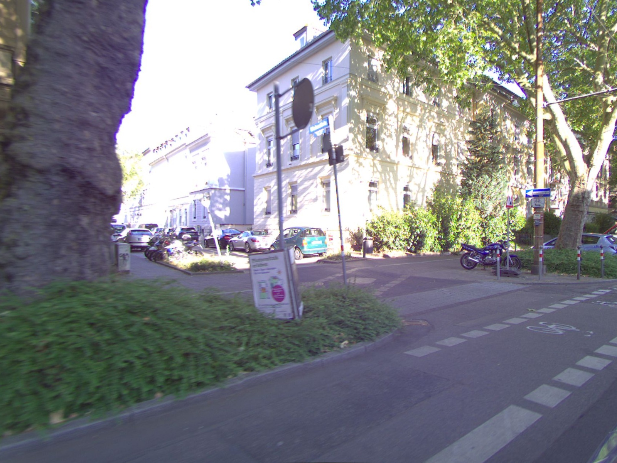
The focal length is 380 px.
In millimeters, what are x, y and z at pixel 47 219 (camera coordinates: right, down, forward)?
(-2580, -116, 3934)

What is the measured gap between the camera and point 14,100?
3.95 meters

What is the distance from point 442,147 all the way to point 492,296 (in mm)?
20784

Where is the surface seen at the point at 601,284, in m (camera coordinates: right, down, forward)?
(8.34, 1.44, 10.51)

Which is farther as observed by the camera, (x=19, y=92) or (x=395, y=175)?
(x=395, y=175)

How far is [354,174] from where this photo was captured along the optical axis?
21635 mm

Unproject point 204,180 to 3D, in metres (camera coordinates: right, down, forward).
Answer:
(-11.24, -5.29, 42.01)

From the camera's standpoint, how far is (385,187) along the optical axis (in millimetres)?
23359

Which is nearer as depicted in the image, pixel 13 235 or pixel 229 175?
pixel 13 235

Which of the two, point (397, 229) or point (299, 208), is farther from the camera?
point (299, 208)

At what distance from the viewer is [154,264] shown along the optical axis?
48.9 ft

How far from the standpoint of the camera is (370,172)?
2243cm

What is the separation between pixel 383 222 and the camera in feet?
63.4

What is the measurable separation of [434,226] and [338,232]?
17.4 feet

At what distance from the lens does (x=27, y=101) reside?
12.8 ft

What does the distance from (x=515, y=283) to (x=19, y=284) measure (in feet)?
36.7

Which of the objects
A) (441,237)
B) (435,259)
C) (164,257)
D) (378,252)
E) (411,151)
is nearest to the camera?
(164,257)

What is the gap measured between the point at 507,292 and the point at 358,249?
11838 millimetres

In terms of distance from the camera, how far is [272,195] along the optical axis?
28792mm

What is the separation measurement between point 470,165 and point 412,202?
5.60 metres

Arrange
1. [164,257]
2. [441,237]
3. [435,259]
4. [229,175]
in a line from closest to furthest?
[164,257], [435,259], [441,237], [229,175]

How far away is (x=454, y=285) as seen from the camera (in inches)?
403

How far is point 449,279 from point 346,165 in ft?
37.7
